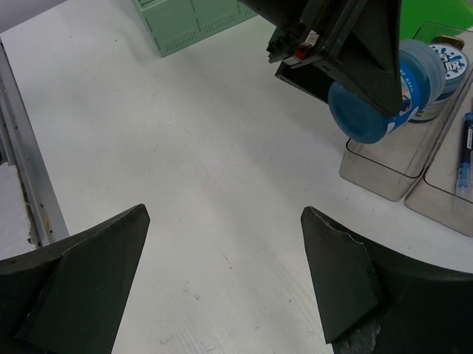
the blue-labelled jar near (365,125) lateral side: right
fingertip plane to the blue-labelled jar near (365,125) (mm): 106
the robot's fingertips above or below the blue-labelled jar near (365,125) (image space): below
